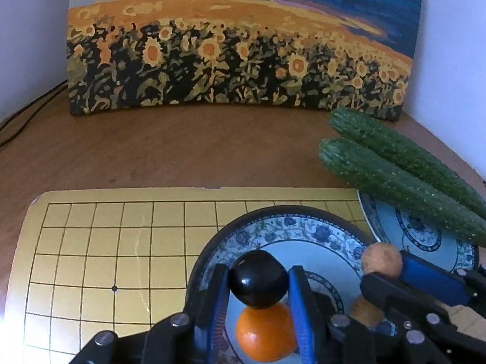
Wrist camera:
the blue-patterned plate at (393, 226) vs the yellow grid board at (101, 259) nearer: yellow grid board
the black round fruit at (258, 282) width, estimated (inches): 1.1
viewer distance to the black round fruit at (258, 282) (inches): 4.3
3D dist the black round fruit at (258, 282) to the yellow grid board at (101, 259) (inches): 4.3
